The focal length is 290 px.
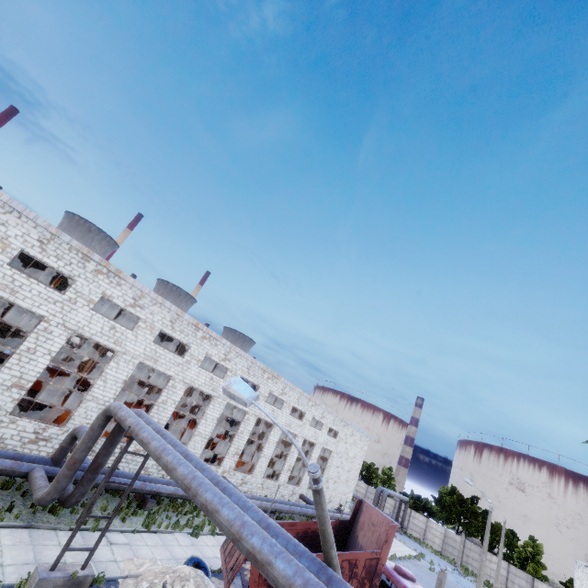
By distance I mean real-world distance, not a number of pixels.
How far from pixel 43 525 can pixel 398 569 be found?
15.9 metres

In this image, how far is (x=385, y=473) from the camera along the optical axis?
61750 millimetres

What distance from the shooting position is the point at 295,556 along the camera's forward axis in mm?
6617

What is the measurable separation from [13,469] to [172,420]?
26.7 meters

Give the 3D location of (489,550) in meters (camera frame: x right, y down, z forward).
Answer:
(33.70, 44.33, 50.75)

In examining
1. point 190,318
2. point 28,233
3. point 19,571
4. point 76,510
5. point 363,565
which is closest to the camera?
point 19,571

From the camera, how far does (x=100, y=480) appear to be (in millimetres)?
15203

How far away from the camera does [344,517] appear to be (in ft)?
113

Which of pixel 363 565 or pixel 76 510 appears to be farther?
pixel 76 510

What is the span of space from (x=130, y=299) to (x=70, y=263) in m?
3.91

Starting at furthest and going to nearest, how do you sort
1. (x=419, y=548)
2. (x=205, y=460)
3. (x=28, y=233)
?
(x=419, y=548), (x=205, y=460), (x=28, y=233)

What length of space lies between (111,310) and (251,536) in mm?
35752

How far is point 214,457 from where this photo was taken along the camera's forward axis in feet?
98.0

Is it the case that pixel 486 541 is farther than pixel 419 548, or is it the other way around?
pixel 419 548

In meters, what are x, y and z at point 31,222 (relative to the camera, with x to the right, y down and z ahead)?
(-14.16, -3.84, 15.87)

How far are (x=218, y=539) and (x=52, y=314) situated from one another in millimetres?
16534

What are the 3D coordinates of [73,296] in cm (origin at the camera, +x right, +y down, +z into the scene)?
(-1311, 14, 1744)

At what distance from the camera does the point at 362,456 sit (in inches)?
1821

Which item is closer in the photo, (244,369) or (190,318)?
(190,318)

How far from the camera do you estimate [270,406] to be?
1195 inches

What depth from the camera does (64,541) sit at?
11.8 m

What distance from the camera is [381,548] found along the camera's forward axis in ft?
43.9

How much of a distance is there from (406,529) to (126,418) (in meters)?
61.5
